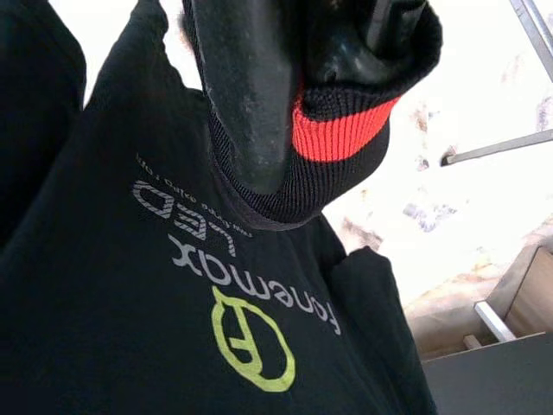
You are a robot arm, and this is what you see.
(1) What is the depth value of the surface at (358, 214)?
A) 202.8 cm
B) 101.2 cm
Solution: B) 101.2 cm
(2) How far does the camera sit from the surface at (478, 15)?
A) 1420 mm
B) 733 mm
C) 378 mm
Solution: B) 733 mm
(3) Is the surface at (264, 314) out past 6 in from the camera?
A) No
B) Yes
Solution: B) Yes
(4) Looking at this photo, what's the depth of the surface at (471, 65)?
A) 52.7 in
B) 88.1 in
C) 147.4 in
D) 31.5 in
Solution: D) 31.5 in
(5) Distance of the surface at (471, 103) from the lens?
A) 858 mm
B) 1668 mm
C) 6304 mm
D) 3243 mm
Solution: A) 858 mm
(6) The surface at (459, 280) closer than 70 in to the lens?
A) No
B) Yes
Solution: B) Yes
